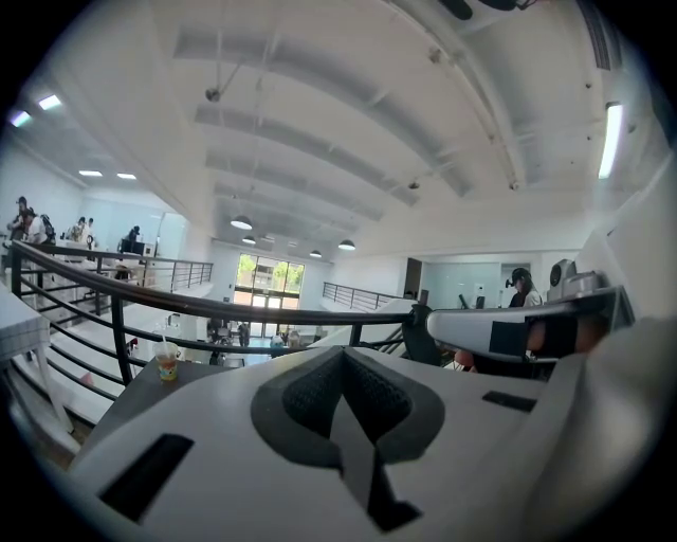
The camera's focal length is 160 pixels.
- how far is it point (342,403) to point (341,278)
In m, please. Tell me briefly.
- Straight-line distance, point (342,403) to point (341,278): 6.345 m.
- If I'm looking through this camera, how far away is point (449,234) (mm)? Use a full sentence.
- Relative to the camera, point (449,234) sits at a depth of 3616 mm.
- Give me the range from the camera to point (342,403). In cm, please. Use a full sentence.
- The range from the camera to point (342,403) is 53.6 cm.
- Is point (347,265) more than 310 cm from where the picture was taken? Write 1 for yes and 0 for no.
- 1
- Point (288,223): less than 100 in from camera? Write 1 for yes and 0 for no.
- 0
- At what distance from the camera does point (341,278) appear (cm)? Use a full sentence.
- From where the picture was taken, point (341,278) is about 688.0 cm away.
